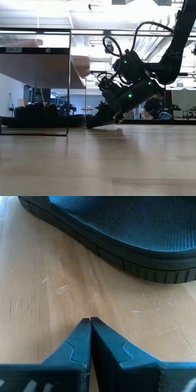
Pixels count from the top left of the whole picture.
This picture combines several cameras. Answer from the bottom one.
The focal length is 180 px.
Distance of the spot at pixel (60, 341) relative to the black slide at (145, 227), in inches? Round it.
3 in
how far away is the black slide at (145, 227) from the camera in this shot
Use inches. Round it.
5 in
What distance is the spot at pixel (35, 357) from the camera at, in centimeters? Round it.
10 cm
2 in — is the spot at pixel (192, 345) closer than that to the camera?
no
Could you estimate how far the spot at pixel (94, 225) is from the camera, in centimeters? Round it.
13 cm
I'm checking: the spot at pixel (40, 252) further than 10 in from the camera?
no
